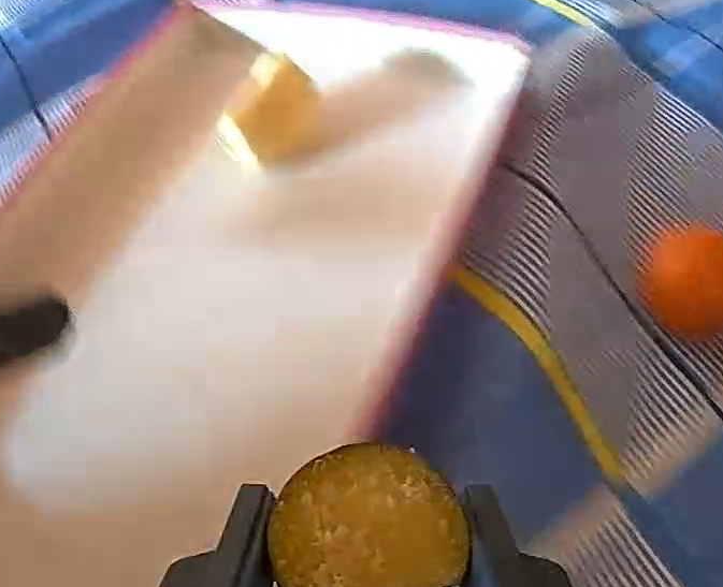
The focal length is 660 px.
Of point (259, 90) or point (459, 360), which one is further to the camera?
point (259, 90)

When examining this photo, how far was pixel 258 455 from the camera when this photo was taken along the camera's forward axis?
0.206 meters

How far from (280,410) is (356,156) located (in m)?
0.117

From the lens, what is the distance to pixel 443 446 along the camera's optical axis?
188mm

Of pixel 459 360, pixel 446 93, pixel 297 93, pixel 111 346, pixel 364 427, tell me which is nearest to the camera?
pixel 364 427

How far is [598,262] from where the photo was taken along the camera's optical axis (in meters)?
0.231

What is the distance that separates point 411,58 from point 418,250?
110 millimetres

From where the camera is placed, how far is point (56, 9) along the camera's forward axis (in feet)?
1.310

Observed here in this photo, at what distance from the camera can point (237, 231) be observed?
0.261 metres

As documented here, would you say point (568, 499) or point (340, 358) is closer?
point (568, 499)

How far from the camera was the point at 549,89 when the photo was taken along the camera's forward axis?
0.277 metres

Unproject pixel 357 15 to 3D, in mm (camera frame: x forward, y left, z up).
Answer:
(298, 2, 134)

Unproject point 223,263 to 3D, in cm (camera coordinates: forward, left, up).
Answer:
(25.3, 5.3, 1.2)

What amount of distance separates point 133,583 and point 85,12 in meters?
0.372

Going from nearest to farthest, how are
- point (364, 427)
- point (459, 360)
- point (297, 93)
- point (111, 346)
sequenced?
point (364, 427), point (459, 360), point (111, 346), point (297, 93)

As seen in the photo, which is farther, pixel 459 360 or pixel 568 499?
pixel 459 360

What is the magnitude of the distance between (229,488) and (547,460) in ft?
0.325

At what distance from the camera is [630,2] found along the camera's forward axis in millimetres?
326

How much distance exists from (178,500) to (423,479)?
0.121m

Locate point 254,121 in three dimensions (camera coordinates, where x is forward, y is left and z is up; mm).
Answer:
(257, 43, 69)

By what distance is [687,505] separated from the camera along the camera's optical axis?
183mm

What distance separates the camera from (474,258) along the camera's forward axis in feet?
0.760

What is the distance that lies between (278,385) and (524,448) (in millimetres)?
84
